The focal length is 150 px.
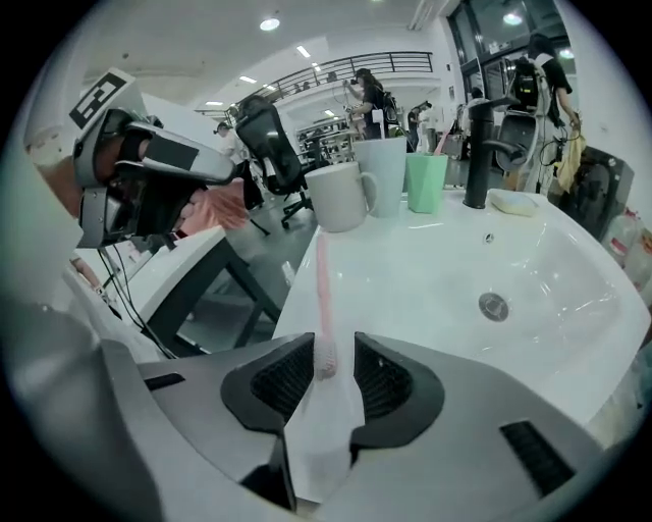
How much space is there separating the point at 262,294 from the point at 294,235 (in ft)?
2.682

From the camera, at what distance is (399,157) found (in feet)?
0.613

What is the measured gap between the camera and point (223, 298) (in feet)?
2.264

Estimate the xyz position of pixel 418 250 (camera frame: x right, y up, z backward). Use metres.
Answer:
(0.110, 0.012, -0.184)

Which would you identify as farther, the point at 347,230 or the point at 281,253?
the point at 281,253

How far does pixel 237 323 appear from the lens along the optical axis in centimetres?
53.0

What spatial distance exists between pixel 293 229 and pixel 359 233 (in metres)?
1.278

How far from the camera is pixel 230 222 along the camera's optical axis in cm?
100.6

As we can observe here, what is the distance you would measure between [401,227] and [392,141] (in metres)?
0.126

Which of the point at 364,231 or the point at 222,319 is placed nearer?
the point at 364,231

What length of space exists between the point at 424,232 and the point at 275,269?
99.3 centimetres

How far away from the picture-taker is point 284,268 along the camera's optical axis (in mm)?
1003

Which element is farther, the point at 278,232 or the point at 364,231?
the point at 278,232

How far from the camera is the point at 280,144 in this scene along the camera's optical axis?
96.1 cm

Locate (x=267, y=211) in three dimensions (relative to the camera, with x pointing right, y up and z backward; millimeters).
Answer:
(-1018, 745, -2211)

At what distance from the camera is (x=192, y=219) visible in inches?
30.87

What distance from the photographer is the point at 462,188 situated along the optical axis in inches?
55.13

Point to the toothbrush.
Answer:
(323, 297)
